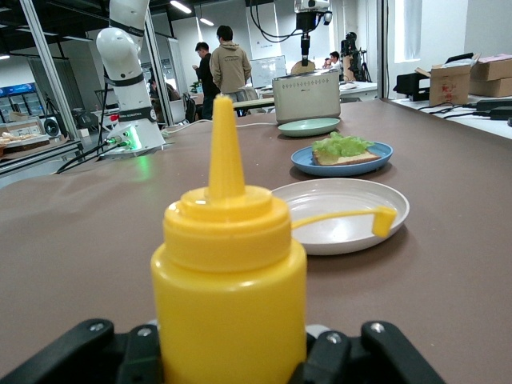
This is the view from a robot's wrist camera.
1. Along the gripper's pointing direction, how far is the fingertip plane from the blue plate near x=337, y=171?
around 39.3 centimetres
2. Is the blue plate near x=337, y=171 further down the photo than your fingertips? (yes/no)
no
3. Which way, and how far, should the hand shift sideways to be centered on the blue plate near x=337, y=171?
right: 15.5 centimetres
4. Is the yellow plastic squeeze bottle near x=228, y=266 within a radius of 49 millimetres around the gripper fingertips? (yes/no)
no
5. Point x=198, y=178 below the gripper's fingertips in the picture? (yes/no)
no
